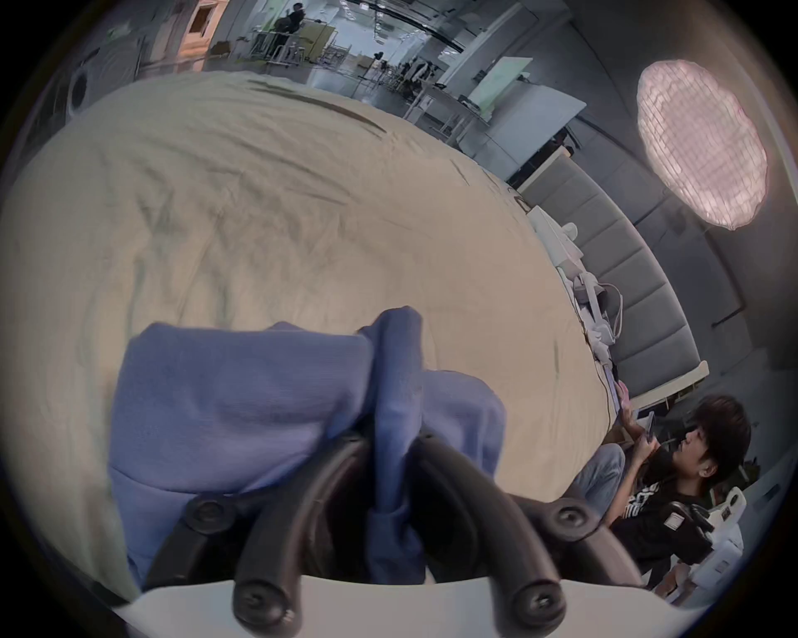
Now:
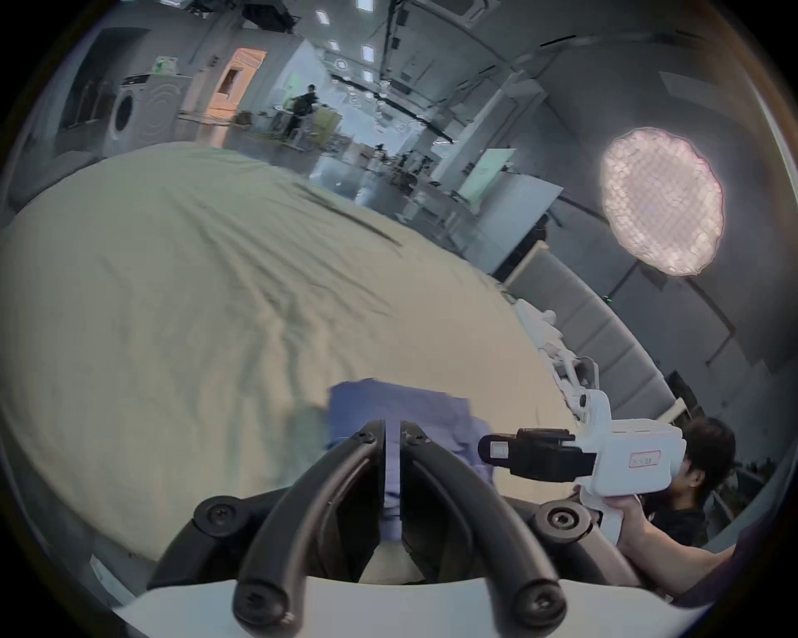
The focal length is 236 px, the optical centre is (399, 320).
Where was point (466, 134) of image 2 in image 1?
[478, 42]
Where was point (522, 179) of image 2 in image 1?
[541, 90]
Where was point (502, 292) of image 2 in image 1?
[514, 197]
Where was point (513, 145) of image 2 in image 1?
[532, 56]
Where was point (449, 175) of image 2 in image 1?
[457, 81]
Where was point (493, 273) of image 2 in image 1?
[504, 180]
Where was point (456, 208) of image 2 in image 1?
[464, 115]
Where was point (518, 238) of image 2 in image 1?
[534, 149]
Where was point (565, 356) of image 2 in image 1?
[587, 280]
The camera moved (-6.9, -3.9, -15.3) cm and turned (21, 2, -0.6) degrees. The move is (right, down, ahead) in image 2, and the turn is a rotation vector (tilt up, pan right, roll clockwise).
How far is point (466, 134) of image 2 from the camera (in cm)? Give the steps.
In image 1: (478, 42)
Lens distortion: too large to triangulate
Depth ~ 454.1 cm
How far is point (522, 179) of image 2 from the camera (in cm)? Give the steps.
In image 1: (541, 90)
Lens distortion: too large to triangulate
Depth ~ 296.4 cm
